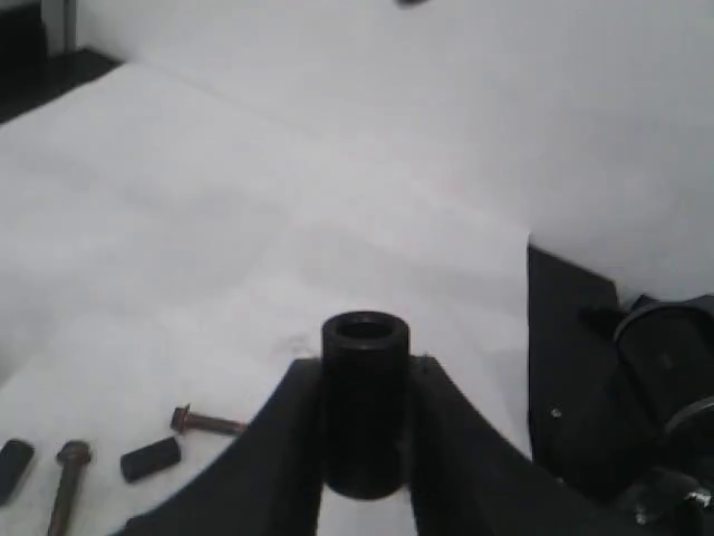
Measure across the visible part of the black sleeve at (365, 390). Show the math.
Actual size ≈ 3.6 cm
Edges: (365, 312), (365, 499)
Size in the image = 499 − 312 = 187 px
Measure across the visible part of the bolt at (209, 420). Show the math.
Actual size ≈ 4.7 cm
Edges: (172, 418), (242, 422)
Size in the image = √((242 − 172)² + (422 − 418)²) = 70 px
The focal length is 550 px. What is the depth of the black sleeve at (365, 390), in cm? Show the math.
Distance from the camera = focal length × actual size / size in the image = 550 × 3.6 / 187 = 10.6 cm
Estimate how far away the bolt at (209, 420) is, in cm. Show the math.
Distance from the camera = focal length × actual size / size in the image = 550 × 4.7 / 70 = 36.9 cm
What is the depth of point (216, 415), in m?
0.39
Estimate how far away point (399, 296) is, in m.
0.53
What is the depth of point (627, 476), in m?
0.34
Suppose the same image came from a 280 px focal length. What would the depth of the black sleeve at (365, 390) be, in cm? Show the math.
Distance from the camera = focal length × actual size / size in the image = 280 × 3.6 / 187 = 5.4 cm
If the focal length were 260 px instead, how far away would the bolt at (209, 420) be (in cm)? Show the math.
Distance from the camera = focal length × actual size / size in the image = 260 × 4.7 / 70 = 17.5 cm
